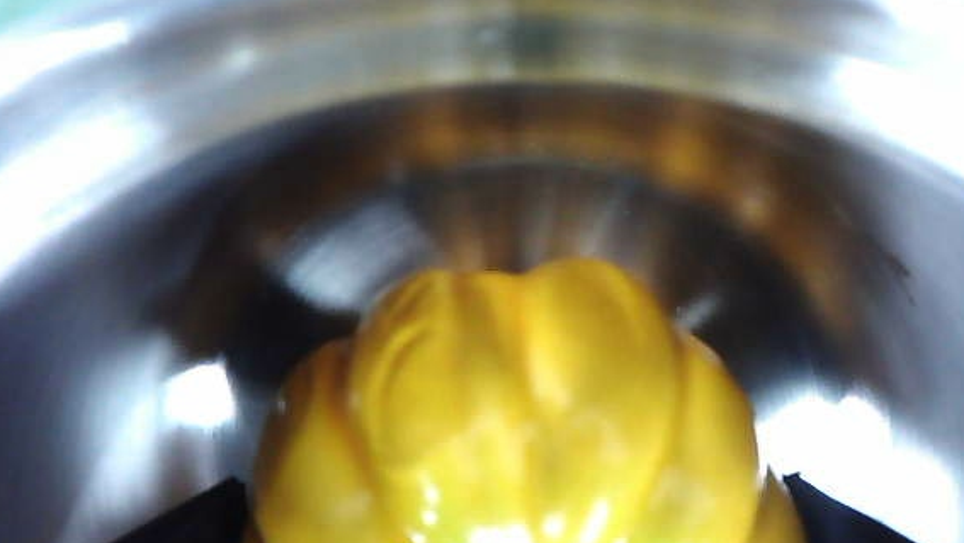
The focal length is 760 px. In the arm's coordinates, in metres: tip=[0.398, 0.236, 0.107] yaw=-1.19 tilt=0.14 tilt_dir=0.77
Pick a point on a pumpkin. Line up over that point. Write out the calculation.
Pumpkin: at (526, 491)
Going straight down, the gripper lands at: (517, 502)
Error right in the image ≈ 0.001 m
Error up in the image ≈ 0.020 m
Image right, in the arm's axes = (cos(yaw), sin(yaw)) = (cos(-1.19), sin(-1.19)) = (0.372, -0.928)
Image up, in the arm's axes = (-sin(yaw), cos(yaw)) = (0.928, 0.372)
Move = error right × image right + error up × image up = 0.001 × (0.372, -0.928) + 0.020 × (0.928, 0.372) = (0.019, 0.007) m
Target = tip + move = (0.398, 0.236) + (0.019, 0.007) = (0.417, 0.243) m
Length of the move = √(0.019² + 0.007²) = 0.02025 m
Already lined up (within 0.02 m)? 0.02025 ≥ 0.02, so no
